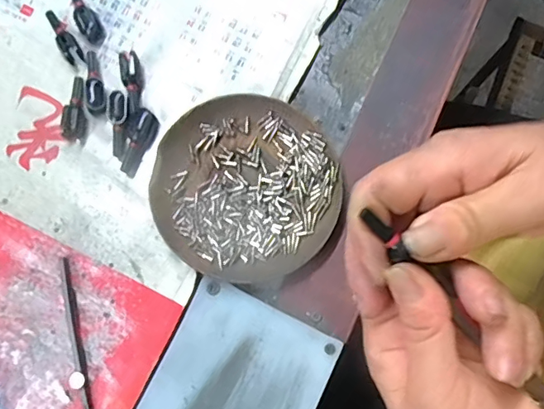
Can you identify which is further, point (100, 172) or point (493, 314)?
point (100, 172)

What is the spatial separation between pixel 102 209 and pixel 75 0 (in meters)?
0.15

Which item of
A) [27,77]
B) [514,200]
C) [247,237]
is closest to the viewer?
[514,200]

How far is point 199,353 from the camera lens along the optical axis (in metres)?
0.30

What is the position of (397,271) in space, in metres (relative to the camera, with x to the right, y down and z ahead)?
(0.051, 0.027, 0.204)

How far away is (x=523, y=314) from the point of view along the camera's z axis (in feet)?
0.71

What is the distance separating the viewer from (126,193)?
1.064 feet

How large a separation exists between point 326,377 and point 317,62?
20.3cm

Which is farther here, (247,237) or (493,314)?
(247,237)

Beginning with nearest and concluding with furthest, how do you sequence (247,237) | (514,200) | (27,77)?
(514,200)
(247,237)
(27,77)

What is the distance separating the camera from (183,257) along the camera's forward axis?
0.993 feet

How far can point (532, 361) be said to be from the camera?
0.686ft

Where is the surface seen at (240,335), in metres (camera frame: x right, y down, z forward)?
(-0.019, 0.079, 0.300)

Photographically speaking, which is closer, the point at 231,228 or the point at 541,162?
the point at 541,162

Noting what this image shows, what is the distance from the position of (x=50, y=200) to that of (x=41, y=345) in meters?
0.09

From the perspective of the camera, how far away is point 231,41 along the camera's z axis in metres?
0.34

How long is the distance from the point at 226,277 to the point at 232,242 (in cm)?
2.2

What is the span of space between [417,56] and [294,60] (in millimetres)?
83

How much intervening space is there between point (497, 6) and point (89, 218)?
101.8cm

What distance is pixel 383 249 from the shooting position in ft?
0.71

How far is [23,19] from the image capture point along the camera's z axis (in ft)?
1.15

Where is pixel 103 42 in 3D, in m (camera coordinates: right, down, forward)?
(-0.117, -0.112, 0.346)

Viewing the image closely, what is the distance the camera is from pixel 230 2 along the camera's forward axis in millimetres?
347
